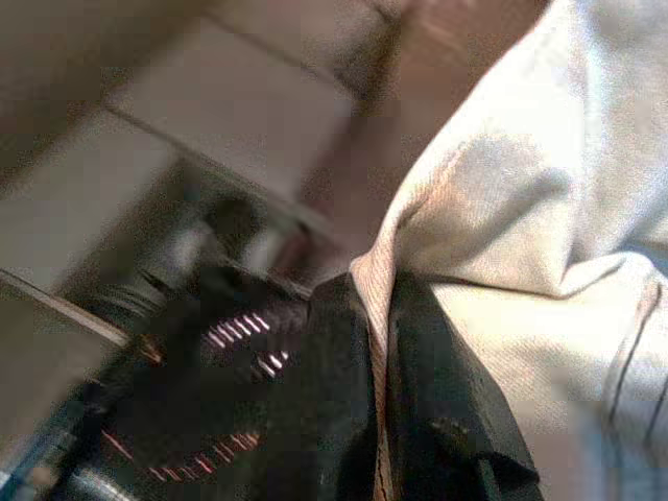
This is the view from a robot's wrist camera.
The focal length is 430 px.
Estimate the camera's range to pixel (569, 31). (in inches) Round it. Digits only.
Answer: 3
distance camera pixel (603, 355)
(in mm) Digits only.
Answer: 90
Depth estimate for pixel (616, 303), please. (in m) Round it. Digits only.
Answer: 0.10
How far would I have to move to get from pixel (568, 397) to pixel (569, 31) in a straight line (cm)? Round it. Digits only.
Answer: 8
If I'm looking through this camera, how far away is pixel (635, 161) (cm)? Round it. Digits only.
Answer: 10
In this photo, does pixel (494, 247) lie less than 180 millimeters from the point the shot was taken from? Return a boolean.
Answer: True
